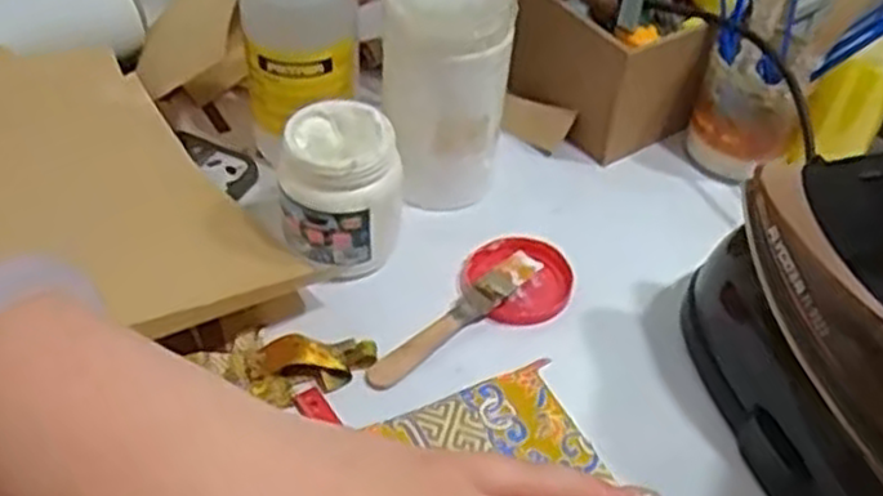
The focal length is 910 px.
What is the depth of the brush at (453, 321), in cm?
58.0
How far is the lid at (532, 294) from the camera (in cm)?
60.7
